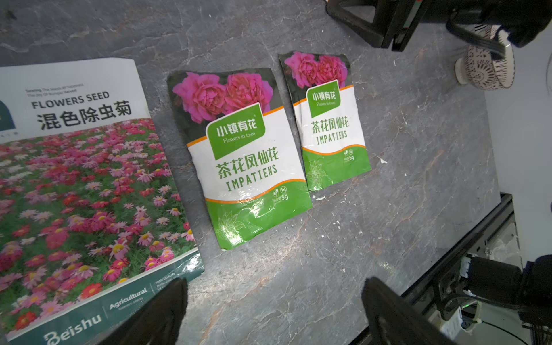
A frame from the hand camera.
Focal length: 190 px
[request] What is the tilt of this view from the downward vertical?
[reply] 27 degrees
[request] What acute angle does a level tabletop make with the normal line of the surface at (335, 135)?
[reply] 83 degrees
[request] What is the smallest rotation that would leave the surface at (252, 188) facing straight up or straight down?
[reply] 5 degrees
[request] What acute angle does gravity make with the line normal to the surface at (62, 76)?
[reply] 2 degrees
